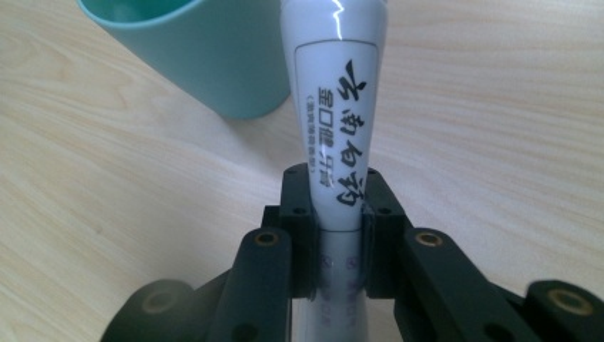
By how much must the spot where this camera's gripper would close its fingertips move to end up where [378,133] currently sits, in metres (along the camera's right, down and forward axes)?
(0.037, -0.029, 0.074)

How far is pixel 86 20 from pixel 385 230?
0.336 metres

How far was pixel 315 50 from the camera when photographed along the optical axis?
0.065 meters

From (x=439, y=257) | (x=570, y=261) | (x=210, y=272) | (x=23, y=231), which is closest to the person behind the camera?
(x=439, y=257)

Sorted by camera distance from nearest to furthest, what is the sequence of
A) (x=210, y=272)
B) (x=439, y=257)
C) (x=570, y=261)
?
(x=439, y=257) < (x=570, y=261) < (x=210, y=272)

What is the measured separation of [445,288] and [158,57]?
0.452ft

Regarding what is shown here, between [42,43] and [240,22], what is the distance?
0.897 feet

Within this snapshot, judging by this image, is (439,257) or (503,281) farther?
(503,281)

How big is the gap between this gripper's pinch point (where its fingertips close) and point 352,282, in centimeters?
3.7

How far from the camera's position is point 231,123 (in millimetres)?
212

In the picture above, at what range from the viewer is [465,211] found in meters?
0.163

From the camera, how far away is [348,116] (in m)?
0.069

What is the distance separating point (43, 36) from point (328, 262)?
0.358 m

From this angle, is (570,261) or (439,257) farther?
(570,261)

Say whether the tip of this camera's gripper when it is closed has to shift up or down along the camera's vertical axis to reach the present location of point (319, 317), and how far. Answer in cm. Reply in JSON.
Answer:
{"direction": "down", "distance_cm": 3.5}

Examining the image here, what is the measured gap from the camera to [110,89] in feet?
0.817

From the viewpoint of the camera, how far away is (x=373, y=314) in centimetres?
15.8

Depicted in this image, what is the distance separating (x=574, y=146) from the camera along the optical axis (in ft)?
0.525

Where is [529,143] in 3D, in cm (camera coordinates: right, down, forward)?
(12.3, -1.5, 16.6)

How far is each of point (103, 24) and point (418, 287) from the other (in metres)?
0.142

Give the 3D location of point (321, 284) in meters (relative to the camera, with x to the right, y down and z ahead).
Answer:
(0.005, 0.031, 0.085)

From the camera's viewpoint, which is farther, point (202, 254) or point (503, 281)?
point (202, 254)

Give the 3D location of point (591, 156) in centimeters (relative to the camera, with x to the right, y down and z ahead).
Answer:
(14.8, -0.7, 15.7)

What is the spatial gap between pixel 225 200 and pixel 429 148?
12.7cm

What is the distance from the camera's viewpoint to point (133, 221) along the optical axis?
20.8 cm

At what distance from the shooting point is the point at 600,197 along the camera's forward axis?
0.151 m

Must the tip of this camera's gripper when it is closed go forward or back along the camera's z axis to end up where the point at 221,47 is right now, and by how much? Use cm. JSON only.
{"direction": "forward", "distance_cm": 2.4}
